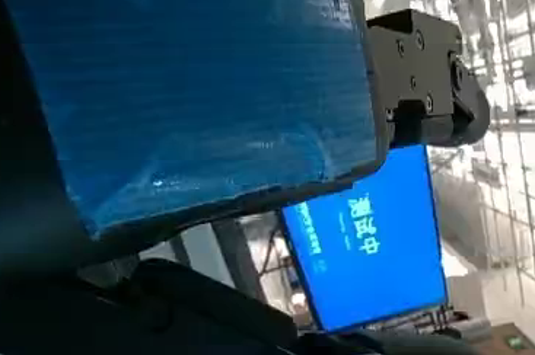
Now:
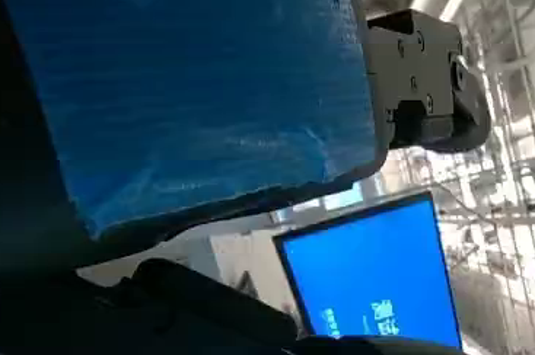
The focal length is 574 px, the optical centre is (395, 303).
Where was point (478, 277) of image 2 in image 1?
[462, 185]
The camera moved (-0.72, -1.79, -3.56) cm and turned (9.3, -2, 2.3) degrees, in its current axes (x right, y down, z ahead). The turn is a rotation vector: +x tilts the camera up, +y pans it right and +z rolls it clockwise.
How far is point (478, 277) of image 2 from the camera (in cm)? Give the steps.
In image 1: (462, 185)
Lens distortion: small
Without the rotation = (462, 185) rotated by (-9.3, 2, -2.3) degrees = (478, 277)
Parallax in x = 478 - 478 = 0 px, too small to triangulate
Depth ≈ 529.7 cm
